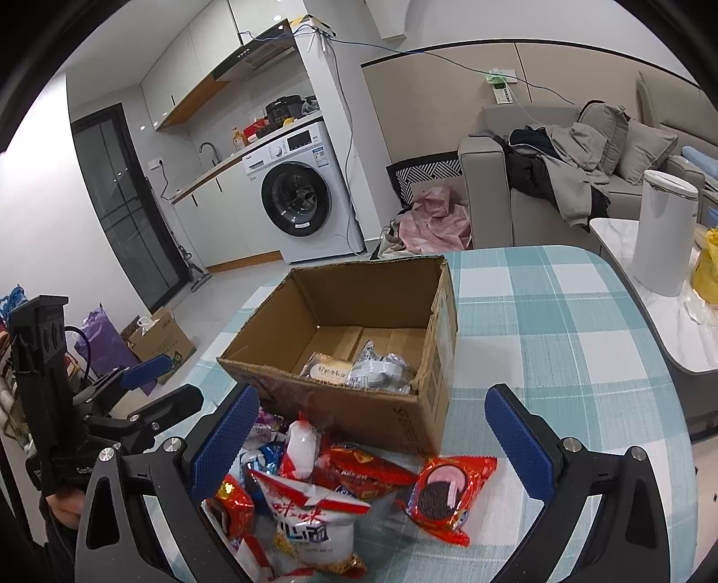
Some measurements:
Input: Say the depth of the spot at pixel (478, 467).
Output: 185mm
Input: Which is further off, the white noodle bag at (310, 525) or the red cookie packet at (448, 493)?
Output: The red cookie packet
Input: From the camera's point of view, which is nearer: the spot at pixel (223, 244) or the open cardboard box at (417, 404)?
Output: The open cardboard box at (417, 404)
Input: Need depth of the spot at pixel (503, 110) from the camera.
Output: 1248mm
Input: Is the spot at pixel (501, 195) nearer the camera than the spot at pixel (261, 226), or is it the reverse?
Output: The spot at pixel (501, 195)
